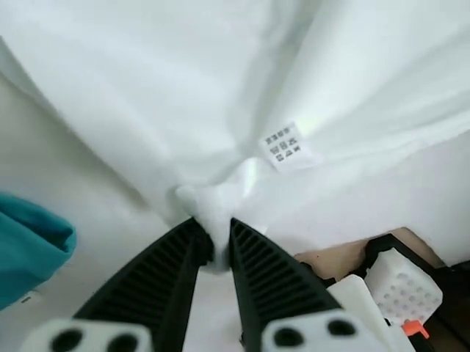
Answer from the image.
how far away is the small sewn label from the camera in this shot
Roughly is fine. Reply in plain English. Its depth is about 14 centimetres.
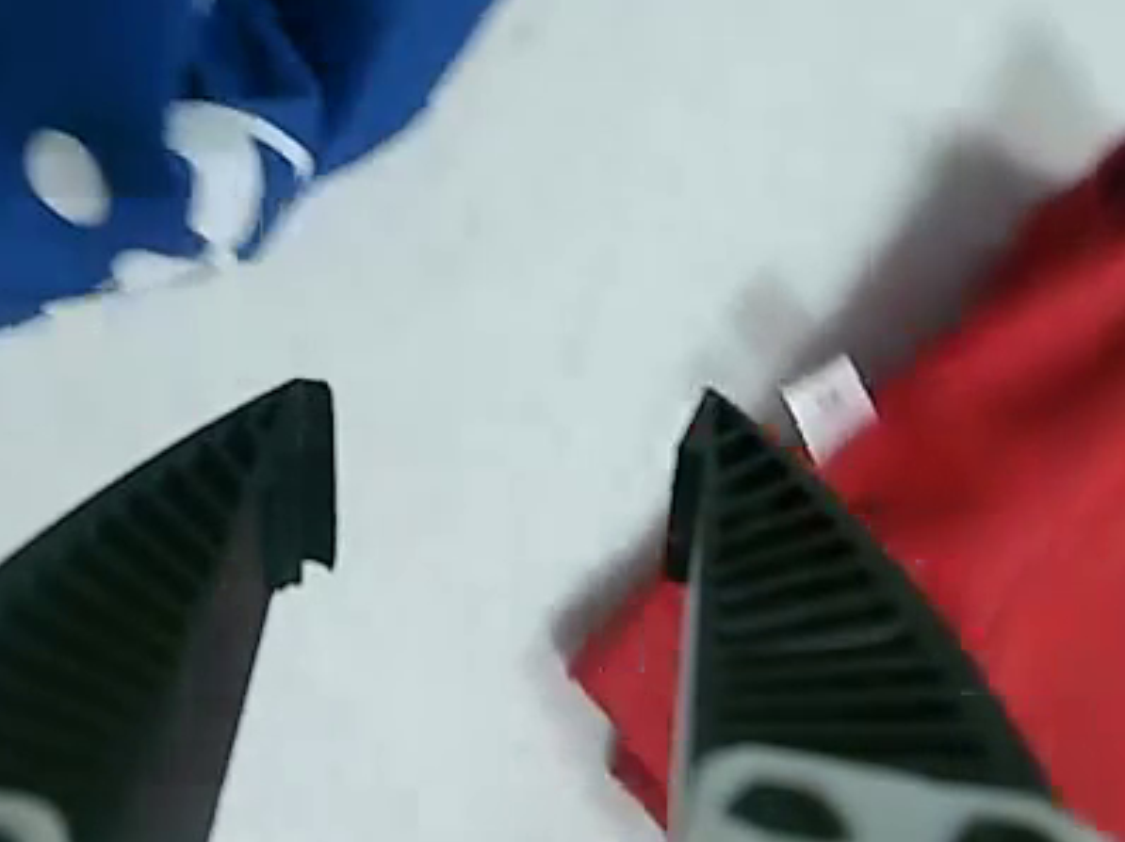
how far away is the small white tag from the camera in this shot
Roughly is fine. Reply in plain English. Its depth is about 24 centimetres.
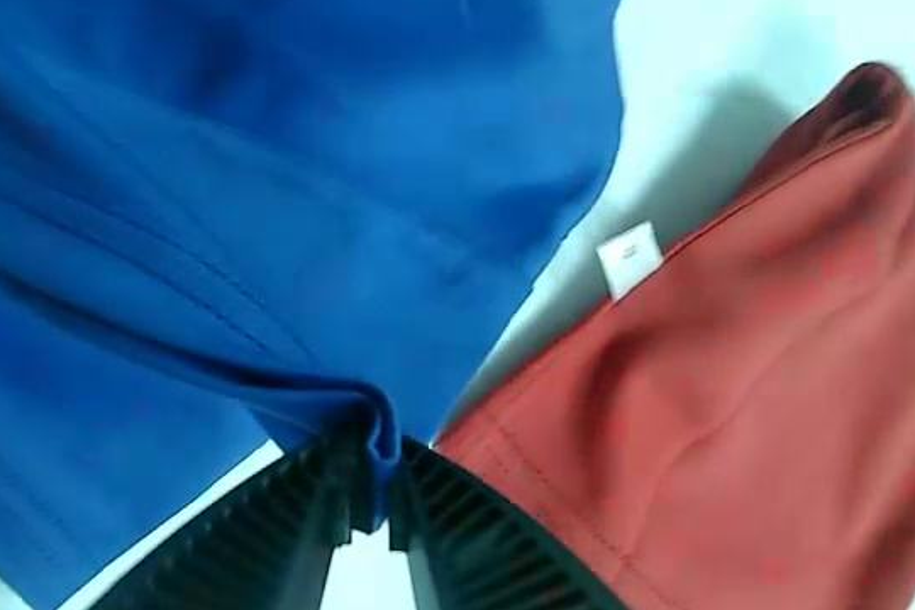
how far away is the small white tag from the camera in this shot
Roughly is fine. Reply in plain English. Its depth is about 20 centimetres.
